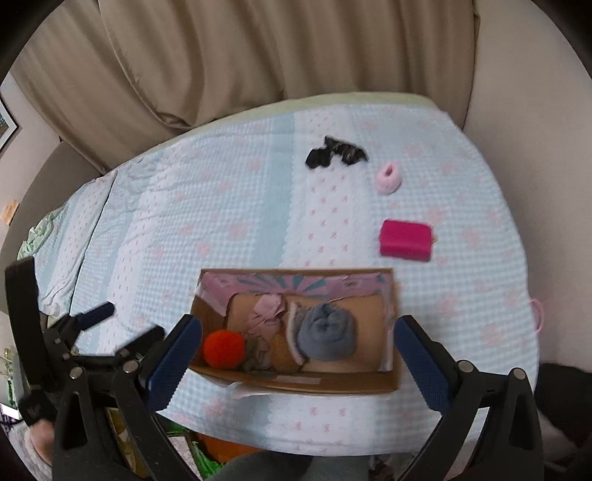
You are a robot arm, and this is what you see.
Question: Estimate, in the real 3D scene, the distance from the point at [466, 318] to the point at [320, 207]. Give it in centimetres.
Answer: ~37.4cm

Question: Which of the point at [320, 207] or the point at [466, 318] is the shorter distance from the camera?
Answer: the point at [466, 318]

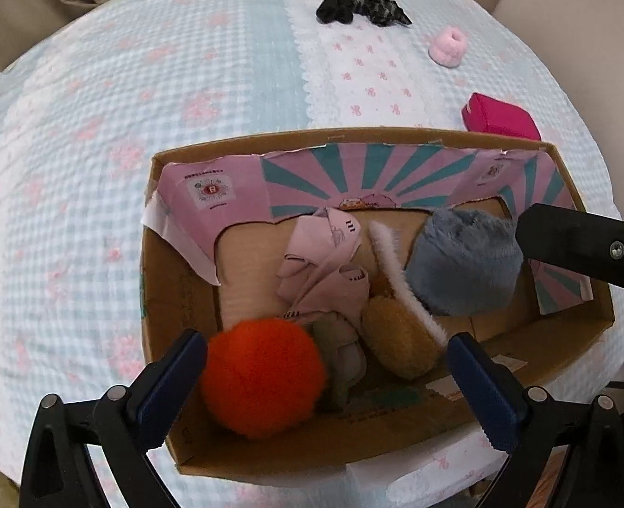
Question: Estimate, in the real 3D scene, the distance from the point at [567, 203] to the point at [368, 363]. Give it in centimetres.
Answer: ~23.2cm

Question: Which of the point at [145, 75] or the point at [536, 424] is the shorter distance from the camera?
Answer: the point at [536, 424]

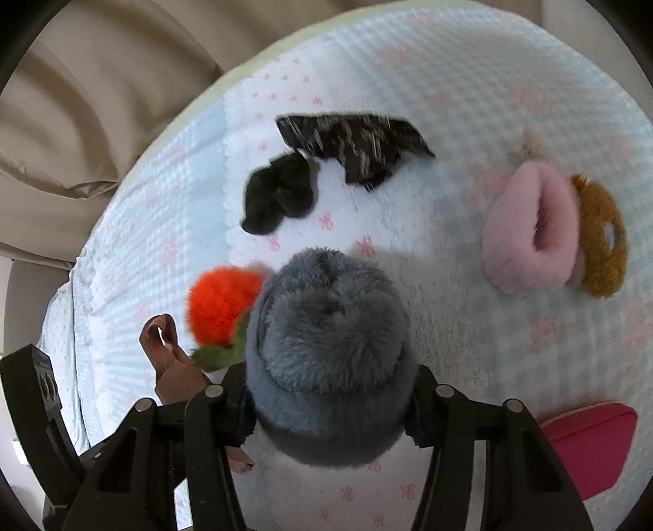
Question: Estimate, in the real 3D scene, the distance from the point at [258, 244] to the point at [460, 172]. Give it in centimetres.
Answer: ~17.4cm

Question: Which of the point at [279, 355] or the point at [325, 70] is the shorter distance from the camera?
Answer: the point at [279, 355]

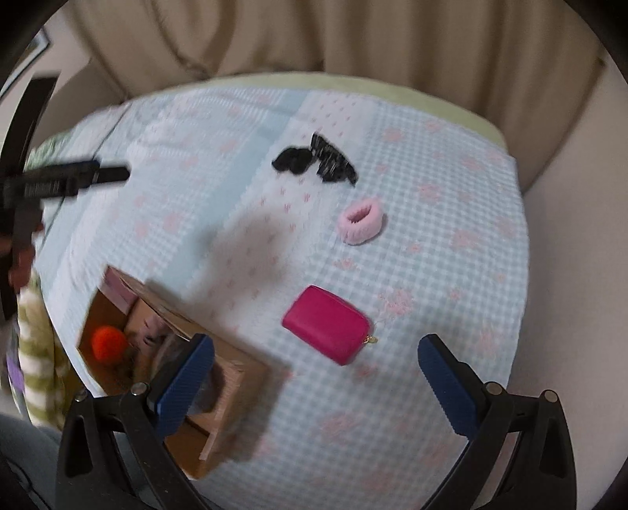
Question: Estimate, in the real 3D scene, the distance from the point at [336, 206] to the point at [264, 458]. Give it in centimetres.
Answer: ~40.6cm

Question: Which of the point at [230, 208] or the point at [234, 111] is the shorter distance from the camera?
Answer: the point at [230, 208]

